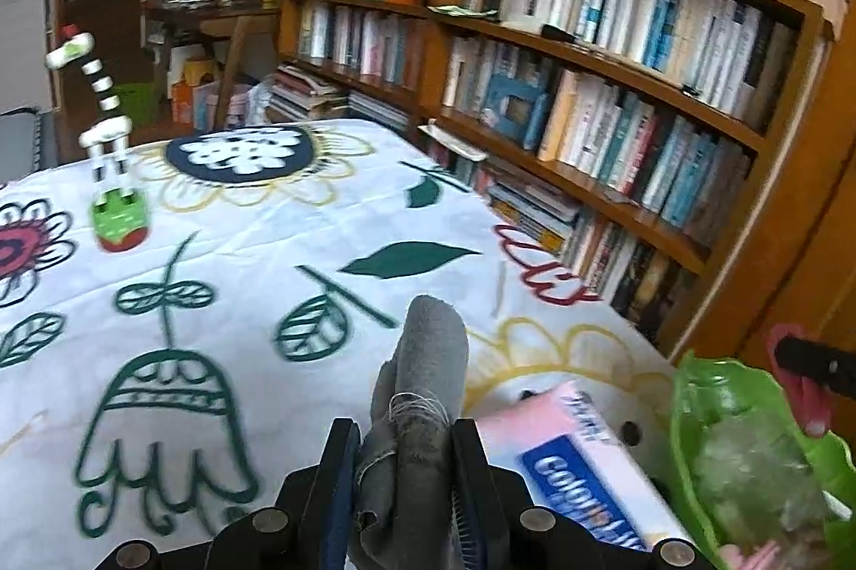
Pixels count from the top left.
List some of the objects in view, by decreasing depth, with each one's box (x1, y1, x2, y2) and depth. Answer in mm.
- green plastic basket: [112, 82, 156, 126], 2224 mm
- book: [610, 242, 655, 314], 919 mm
- book: [627, 110, 675, 201], 737 mm
- book: [717, 7, 763, 115], 516 mm

